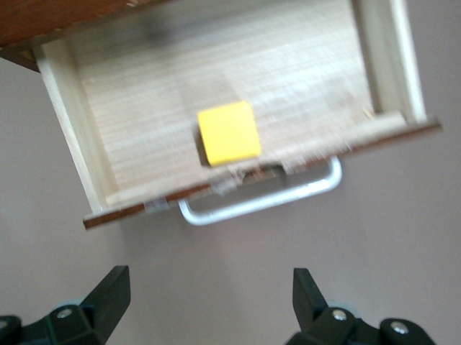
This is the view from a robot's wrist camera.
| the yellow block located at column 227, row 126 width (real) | 5.1 cm |
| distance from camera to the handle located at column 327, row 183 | 28.7 cm |
